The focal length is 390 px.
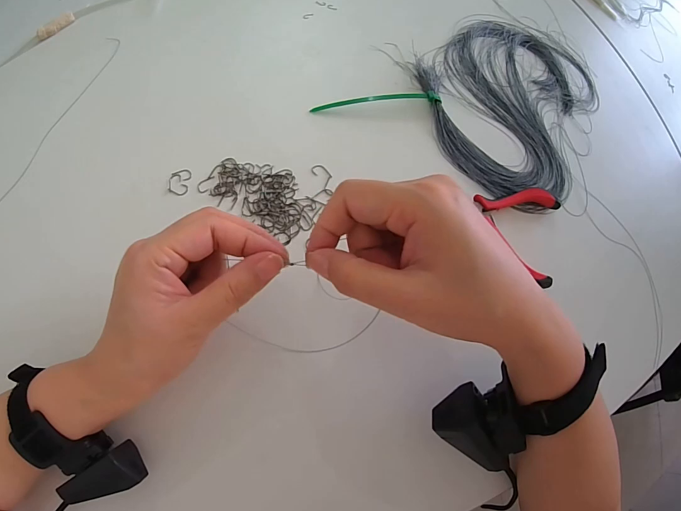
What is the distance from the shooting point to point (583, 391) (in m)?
0.182

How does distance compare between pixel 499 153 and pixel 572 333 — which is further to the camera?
pixel 499 153

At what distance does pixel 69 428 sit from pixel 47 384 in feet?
0.096

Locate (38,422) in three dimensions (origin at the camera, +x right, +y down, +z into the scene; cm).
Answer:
(-16.7, 10.1, 15.6)

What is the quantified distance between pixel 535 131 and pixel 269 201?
259 mm

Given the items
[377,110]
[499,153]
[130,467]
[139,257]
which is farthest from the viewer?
[499,153]

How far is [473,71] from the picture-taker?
0.335 metres

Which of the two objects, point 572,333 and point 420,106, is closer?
point 572,333

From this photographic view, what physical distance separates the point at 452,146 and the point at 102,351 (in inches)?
11.61

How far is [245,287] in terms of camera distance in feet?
0.637

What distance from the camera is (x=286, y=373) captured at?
24.8 cm

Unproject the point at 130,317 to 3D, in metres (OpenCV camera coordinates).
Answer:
(-0.103, 0.032, 0.170)

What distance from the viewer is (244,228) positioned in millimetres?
199

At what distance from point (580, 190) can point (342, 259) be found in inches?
10.68

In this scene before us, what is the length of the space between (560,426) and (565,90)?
338mm

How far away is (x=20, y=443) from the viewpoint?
14.9 centimetres

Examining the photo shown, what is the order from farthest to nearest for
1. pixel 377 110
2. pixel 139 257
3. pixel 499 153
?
pixel 499 153
pixel 377 110
pixel 139 257

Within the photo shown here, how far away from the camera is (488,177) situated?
0.304m

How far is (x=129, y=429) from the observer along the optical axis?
216mm

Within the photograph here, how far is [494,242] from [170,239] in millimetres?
160

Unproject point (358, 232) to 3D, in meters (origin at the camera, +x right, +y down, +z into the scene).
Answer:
(0.010, -0.012, 0.205)

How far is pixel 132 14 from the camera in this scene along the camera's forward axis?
12.71 inches

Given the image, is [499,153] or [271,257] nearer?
[271,257]
